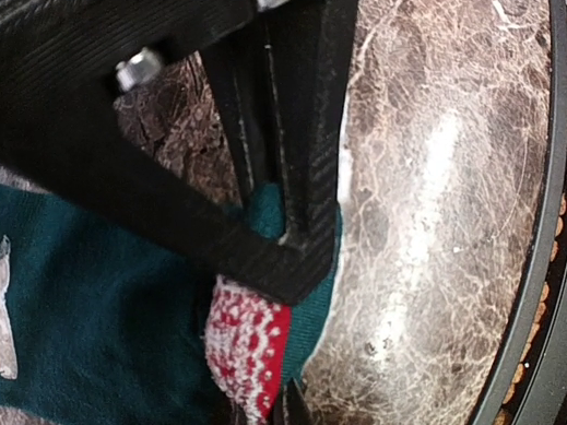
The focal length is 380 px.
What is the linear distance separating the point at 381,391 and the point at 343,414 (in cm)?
1.4

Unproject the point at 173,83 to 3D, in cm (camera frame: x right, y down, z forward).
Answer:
(-3.8, -4.4, 12.0)

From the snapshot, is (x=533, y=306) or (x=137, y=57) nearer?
(x=137, y=57)

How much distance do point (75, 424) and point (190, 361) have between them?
52 mm

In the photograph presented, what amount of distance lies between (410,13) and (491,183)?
2.69 inches

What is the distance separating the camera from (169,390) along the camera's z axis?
0.102 m

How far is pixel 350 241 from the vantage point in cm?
11.2

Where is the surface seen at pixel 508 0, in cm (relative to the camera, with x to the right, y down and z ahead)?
(9.8, -8.8, 12.3)

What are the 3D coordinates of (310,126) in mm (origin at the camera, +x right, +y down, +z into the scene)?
(5, -15, 65)

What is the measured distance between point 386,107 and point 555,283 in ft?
0.290

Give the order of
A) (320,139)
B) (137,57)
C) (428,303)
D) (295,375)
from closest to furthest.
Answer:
(137,57) < (320,139) < (295,375) < (428,303)

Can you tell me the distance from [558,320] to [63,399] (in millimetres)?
174

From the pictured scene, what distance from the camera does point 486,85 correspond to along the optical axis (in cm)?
11.8

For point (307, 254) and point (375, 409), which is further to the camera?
point (375, 409)

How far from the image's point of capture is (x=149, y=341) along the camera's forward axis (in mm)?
104

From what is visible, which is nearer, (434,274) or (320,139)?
(320,139)

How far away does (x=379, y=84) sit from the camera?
118 mm

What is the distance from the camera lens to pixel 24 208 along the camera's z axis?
0.112m

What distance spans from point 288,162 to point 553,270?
11.0 cm

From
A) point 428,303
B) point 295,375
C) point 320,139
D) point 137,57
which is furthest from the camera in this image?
point 428,303

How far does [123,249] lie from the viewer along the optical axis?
4.32 inches

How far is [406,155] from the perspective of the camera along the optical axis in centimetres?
11.5

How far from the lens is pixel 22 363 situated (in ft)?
0.340
